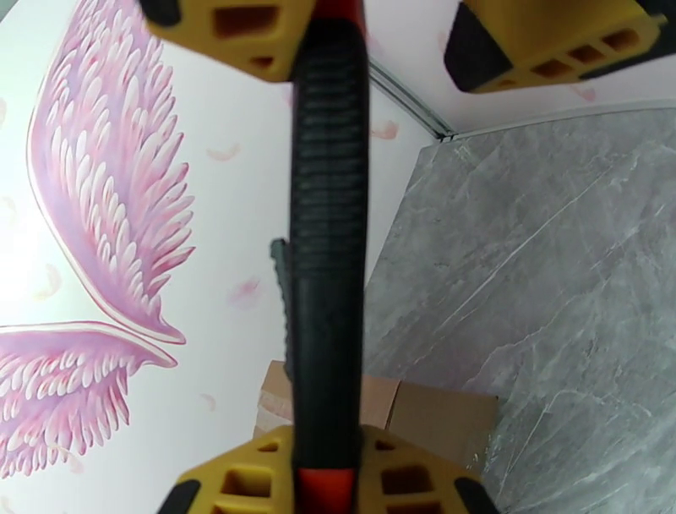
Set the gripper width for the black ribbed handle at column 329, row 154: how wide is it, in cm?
Roughly 1.3 cm
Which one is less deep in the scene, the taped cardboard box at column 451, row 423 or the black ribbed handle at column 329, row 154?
The black ribbed handle
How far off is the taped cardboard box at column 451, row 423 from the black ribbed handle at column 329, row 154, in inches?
Roughly 11.9 in
